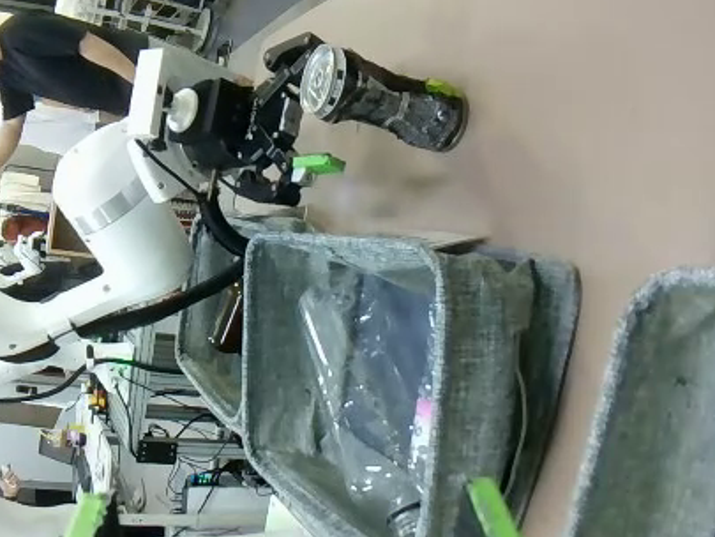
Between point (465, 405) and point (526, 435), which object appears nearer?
point (465, 405)

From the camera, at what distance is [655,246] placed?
0.343m

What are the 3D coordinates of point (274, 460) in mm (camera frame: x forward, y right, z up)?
(569, -75, -178)

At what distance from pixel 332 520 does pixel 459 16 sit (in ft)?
1.423

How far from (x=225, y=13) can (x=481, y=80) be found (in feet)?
14.516

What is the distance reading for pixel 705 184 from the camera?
317 millimetres

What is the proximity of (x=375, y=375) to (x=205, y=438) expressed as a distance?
2007 mm

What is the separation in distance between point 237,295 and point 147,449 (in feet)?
5.324

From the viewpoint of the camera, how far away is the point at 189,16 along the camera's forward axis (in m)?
4.713

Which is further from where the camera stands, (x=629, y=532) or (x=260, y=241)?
(x=260, y=241)

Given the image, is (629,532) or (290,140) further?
(290,140)

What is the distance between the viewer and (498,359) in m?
0.360

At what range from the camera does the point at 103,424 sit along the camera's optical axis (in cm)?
235.5

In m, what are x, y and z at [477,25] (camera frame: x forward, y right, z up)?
(0.508, 0.105, 0.204)

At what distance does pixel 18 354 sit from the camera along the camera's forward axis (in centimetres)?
60.0

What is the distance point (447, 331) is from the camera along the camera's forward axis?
34.2 centimetres

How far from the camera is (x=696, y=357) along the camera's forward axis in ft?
0.944

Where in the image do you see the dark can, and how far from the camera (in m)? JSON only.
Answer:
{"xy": [373, 90], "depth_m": 0.469}
